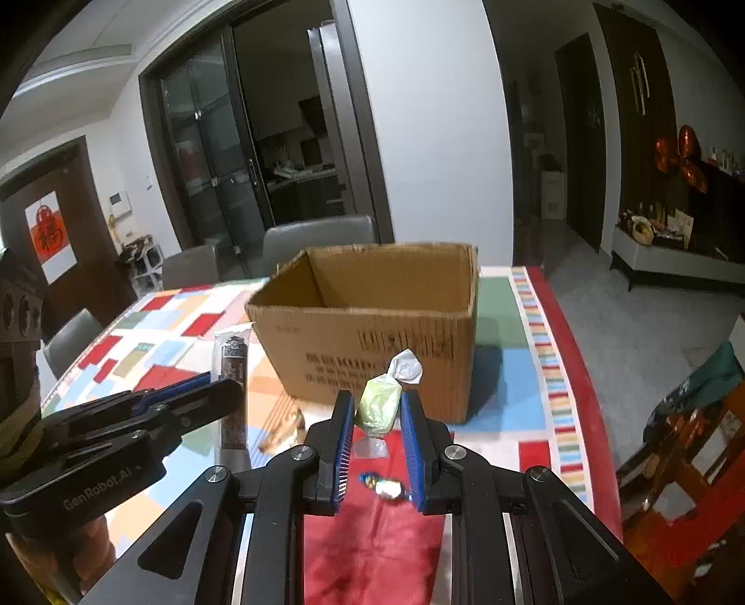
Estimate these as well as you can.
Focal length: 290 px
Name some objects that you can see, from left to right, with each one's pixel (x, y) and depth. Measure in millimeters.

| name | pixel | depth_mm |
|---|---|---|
| dark grey chair | [198, 265] | 860 |
| dark grey chair | [282, 243] | 777 |
| cardboard box | [332, 319] | 251 |
| gold wrapped candy | [388, 489] | 236 |

